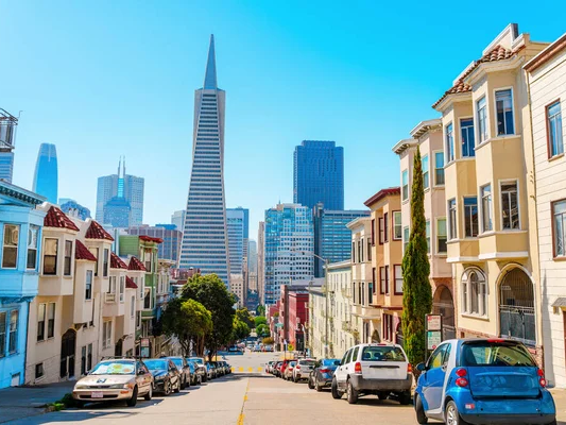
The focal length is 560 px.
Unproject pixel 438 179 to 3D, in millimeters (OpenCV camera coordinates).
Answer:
(7567, -1632, 27402)

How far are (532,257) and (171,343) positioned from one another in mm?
58235

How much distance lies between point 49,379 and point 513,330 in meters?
21.9

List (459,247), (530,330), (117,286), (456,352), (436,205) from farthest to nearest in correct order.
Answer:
(117,286), (436,205), (459,247), (530,330), (456,352)

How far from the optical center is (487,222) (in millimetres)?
20589

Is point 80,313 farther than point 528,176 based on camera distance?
Yes

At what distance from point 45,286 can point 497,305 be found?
63.6 ft

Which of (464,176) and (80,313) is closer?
(464,176)

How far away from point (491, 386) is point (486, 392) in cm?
13

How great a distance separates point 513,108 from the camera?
1984 centimetres

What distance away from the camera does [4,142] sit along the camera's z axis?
69.2 ft

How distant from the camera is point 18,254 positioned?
22.1 metres

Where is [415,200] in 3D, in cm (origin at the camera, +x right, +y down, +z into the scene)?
(579, -53, 2450)

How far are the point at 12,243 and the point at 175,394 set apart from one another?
8.66m

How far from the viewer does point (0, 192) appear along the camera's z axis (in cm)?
2125

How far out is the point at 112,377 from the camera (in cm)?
1616

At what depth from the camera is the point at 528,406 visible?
8.76 m

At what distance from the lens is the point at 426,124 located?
2773cm

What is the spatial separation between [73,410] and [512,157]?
52.8ft

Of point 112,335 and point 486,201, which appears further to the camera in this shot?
point 112,335

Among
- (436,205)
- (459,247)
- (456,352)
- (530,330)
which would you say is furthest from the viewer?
(436,205)

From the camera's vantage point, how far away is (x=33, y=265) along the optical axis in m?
23.6

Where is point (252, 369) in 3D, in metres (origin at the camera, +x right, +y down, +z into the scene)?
(-3.92, 19.97, 71.71)
